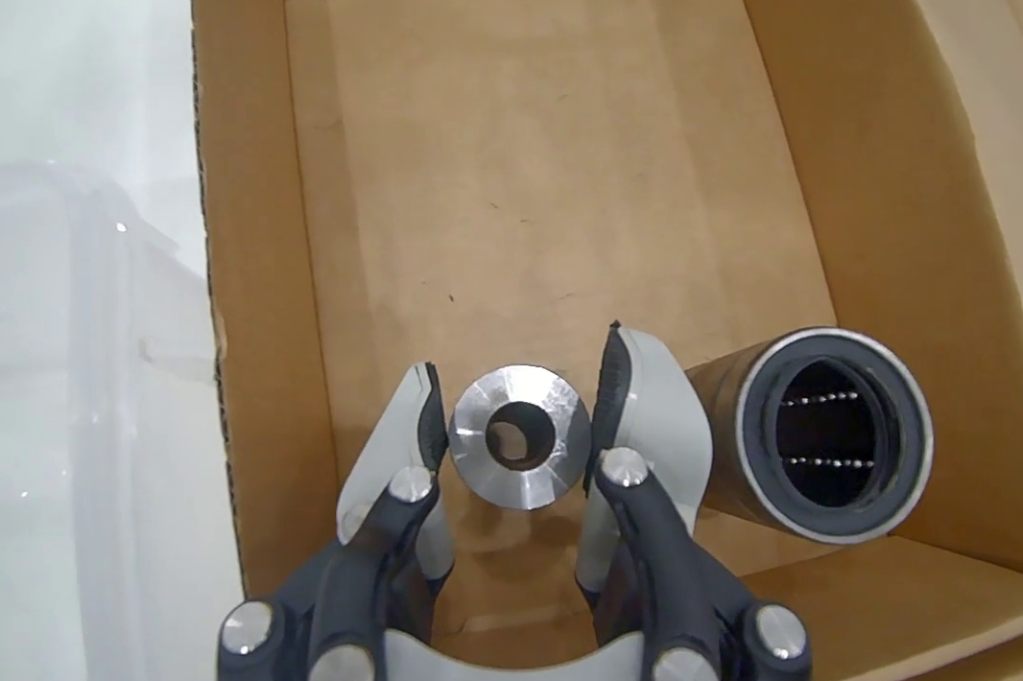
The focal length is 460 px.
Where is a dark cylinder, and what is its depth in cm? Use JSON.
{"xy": [817, 417], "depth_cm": 12.5}
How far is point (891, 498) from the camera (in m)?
0.103
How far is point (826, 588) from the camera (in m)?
0.146
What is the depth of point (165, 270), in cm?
17.3
